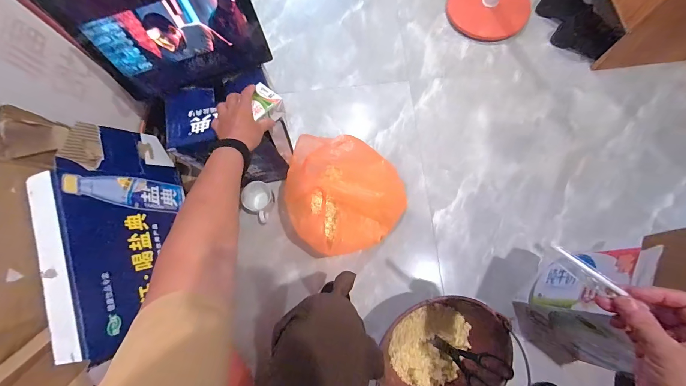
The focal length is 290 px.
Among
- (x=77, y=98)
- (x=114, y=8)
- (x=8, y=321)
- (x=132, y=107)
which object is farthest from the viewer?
(x=132, y=107)

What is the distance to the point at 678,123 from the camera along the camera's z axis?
872 millimetres

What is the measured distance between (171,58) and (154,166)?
0.242m

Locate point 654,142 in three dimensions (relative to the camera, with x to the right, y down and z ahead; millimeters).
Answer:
(973, -156, 905)

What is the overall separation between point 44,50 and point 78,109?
125 mm

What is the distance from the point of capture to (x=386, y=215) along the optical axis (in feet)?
2.651

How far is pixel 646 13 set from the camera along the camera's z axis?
0.780 metres

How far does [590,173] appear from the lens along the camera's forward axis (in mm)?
851

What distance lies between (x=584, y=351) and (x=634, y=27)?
876 millimetres

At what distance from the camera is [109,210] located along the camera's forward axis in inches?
21.29

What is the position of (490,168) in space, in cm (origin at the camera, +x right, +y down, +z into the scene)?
(44.5, -7.4, 87.6)

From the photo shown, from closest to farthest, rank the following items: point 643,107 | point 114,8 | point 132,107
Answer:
point 114,8
point 132,107
point 643,107

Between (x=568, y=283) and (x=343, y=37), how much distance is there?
3.203 ft

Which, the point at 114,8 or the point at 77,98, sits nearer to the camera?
the point at 114,8

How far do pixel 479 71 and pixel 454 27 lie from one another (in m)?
0.213

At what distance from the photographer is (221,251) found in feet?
0.988

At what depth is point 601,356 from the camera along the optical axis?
61.5cm

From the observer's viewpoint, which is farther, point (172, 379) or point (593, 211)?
point (593, 211)

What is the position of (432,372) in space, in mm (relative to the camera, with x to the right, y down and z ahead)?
(206, 416, 670)

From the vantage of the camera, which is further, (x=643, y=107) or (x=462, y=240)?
(x=643, y=107)

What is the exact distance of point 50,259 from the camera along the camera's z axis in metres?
0.460

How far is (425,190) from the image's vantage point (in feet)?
2.851

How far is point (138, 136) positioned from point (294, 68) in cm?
56.4
